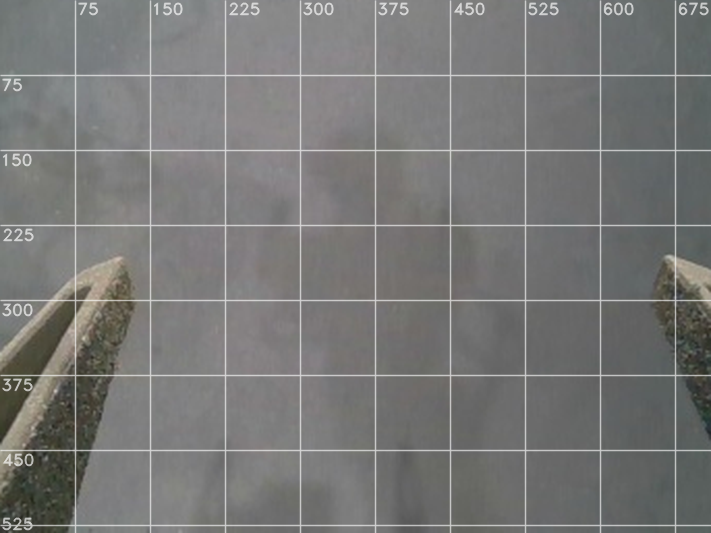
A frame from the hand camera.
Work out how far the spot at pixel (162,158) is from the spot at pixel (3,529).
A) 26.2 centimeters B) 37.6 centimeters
B) 37.6 centimeters
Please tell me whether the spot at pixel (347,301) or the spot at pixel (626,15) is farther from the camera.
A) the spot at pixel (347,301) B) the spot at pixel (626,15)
B) the spot at pixel (626,15)
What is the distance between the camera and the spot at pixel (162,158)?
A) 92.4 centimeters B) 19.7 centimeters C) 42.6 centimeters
C) 42.6 centimeters
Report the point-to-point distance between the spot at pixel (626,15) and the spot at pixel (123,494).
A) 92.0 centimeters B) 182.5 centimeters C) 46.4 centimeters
C) 46.4 centimeters
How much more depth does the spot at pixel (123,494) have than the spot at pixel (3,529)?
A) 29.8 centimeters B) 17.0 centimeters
A) 29.8 centimeters
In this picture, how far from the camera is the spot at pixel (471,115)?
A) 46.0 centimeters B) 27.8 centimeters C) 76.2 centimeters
A) 46.0 centimeters
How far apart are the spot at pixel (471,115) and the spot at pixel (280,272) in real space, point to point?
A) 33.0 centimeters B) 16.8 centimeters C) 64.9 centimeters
B) 16.8 centimeters
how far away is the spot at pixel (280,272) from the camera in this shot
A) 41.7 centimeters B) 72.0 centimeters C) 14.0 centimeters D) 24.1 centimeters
A) 41.7 centimeters
